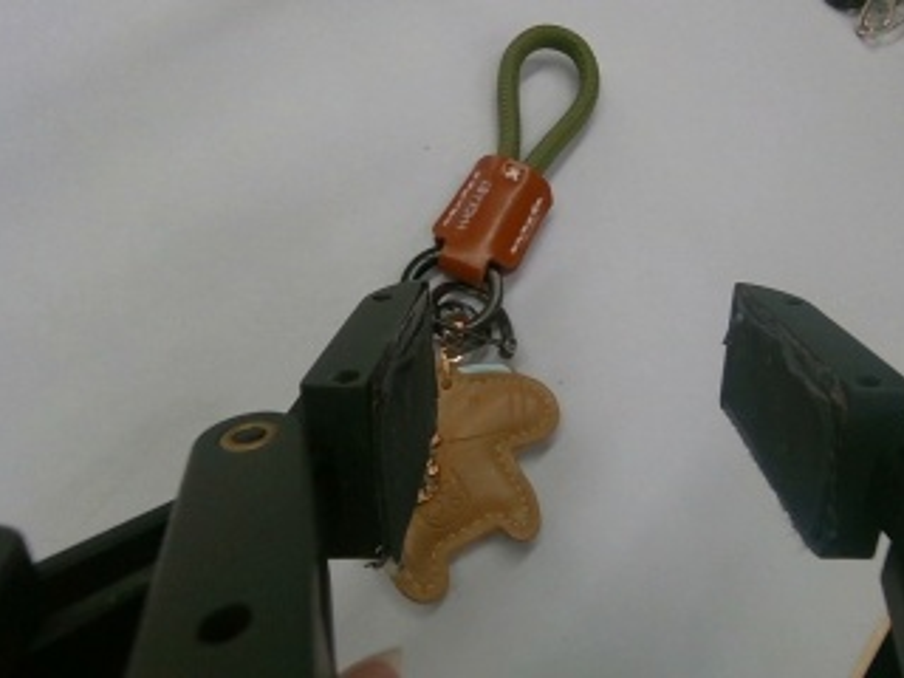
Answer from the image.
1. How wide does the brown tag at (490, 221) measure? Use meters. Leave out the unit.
0.024
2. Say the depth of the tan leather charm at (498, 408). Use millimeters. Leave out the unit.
153
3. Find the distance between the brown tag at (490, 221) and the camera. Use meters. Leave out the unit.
0.169
